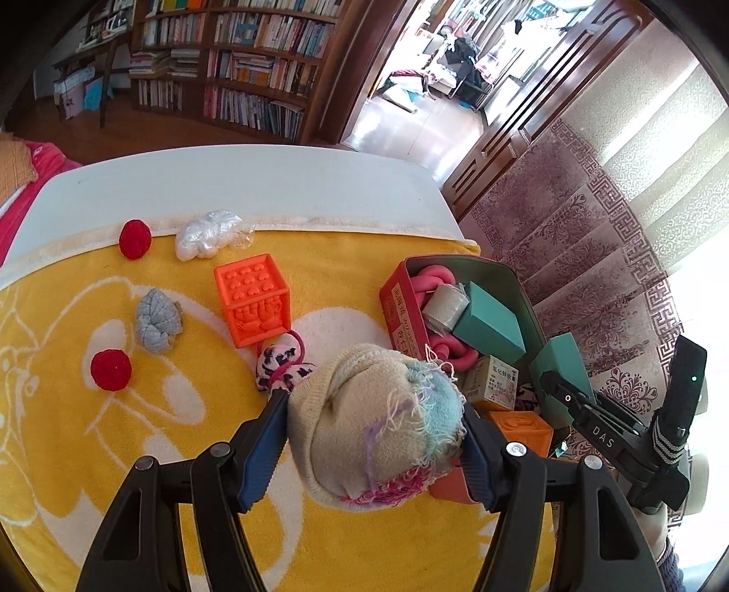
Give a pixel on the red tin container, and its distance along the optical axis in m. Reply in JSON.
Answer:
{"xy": [397, 295], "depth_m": 0.272}

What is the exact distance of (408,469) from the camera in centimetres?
8.1

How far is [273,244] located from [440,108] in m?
3.68

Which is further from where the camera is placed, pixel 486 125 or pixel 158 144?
pixel 486 125

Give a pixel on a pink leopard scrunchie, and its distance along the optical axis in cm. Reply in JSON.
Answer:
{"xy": [283, 366], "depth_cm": 21.2}

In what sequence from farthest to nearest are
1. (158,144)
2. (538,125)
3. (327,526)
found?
(158,144) > (538,125) > (327,526)

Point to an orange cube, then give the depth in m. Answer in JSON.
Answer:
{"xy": [255, 298], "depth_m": 0.197}

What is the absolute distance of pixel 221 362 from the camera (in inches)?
8.74

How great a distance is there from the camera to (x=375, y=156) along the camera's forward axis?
17.71 inches

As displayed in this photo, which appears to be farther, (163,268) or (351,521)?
(163,268)

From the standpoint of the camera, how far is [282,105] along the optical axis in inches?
45.34

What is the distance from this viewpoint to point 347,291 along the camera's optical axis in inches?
11.74

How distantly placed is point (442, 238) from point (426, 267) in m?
0.10

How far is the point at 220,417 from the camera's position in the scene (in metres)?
0.20

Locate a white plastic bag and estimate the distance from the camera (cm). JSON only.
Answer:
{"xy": [207, 234], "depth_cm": 23.5}

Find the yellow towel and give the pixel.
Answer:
[91,455]

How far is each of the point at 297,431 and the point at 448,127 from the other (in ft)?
10.82

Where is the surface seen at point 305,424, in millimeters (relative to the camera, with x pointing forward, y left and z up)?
(94, 23, -37)

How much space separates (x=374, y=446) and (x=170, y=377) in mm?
211

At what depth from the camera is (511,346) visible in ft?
0.89

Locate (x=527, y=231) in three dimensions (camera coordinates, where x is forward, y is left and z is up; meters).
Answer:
(0.679, -0.450, 0.254)

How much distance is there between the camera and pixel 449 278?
0.30m
